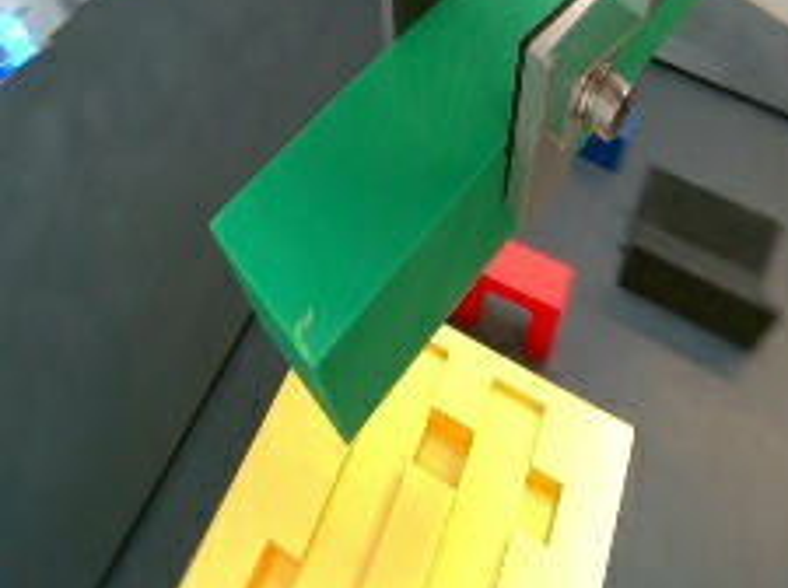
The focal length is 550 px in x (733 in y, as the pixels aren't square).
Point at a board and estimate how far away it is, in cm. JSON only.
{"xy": [299, 537], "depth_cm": 33.7}
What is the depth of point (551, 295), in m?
0.401
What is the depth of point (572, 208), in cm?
52.1
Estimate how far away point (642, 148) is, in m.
0.556
